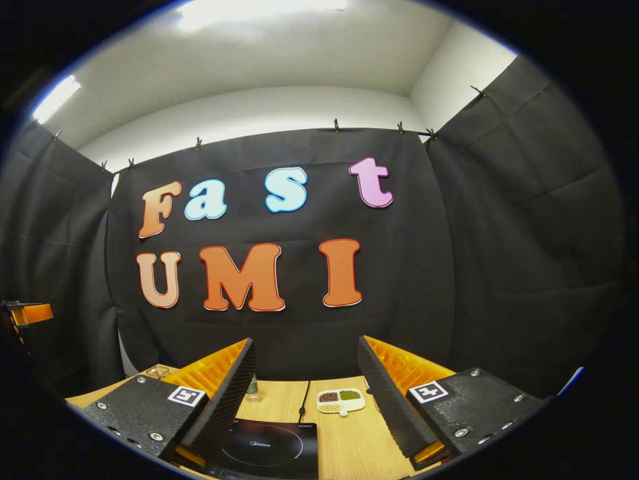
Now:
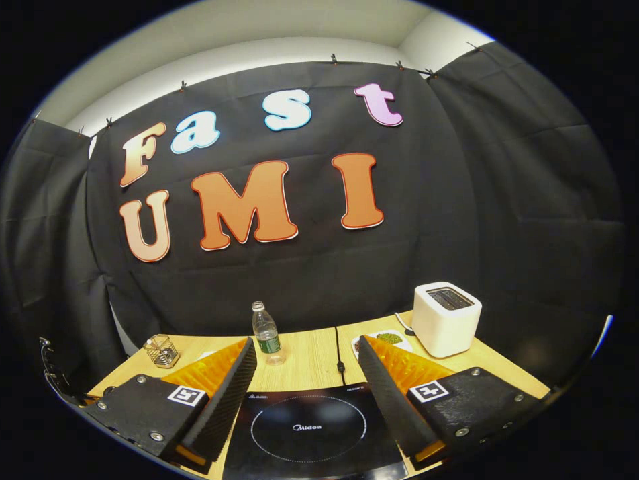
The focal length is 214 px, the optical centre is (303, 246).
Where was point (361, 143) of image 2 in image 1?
[349, 227]
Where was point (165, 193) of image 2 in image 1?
[177, 255]
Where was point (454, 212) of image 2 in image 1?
[431, 288]
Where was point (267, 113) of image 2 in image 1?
[268, 193]
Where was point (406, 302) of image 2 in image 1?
hidden
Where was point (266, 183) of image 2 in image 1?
[261, 263]
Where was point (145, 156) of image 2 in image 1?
[162, 214]
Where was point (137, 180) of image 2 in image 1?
[154, 236]
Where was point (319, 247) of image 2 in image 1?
[302, 318]
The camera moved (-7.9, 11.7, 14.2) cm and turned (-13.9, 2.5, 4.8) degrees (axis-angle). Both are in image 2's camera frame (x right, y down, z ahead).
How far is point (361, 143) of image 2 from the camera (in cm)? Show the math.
In image 1: (349, 227)
Lens distortion: too large to triangulate
Estimated depth ≈ 67.9 cm
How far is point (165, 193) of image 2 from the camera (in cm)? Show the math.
In image 1: (177, 255)
Lens distortion: too large to triangulate
Estimated depth ≈ 65.8 cm
